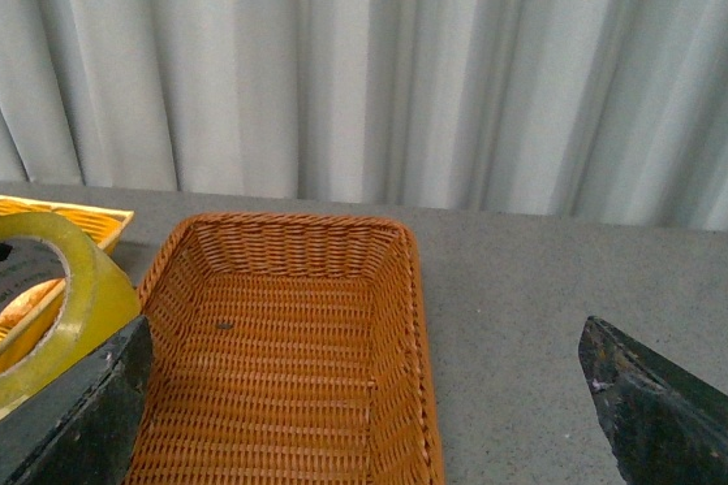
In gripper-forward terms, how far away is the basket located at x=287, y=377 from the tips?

22.9 centimeters.

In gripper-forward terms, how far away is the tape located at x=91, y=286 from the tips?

11.4 centimeters.

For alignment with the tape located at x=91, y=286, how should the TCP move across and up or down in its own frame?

Left by 11.1 centimeters, down by 7.9 centimeters.

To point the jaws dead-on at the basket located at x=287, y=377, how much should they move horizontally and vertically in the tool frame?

Left by 3.0 centimeters, down by 26.6 centimeters.

